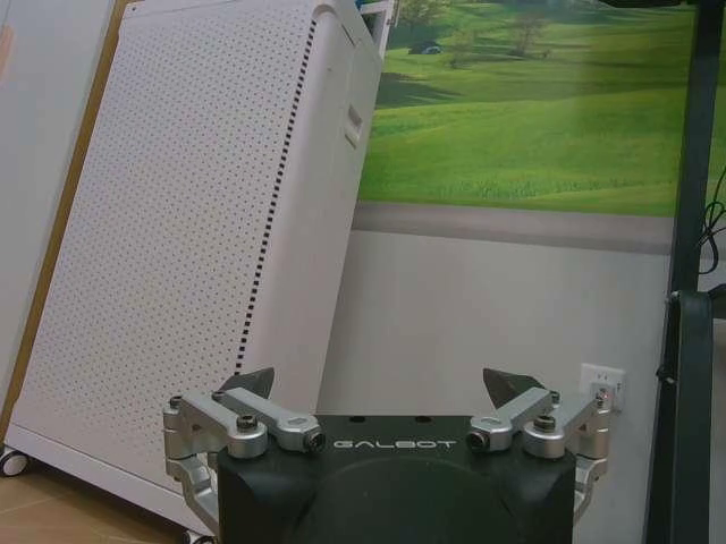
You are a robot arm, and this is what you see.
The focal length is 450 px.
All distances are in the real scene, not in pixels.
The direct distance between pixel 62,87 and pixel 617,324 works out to 135.5 cm.
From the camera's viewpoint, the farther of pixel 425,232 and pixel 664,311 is pixel 425,232.
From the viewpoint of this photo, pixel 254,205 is 77.1 cm away.
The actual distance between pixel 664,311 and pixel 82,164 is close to 129.3 cm.
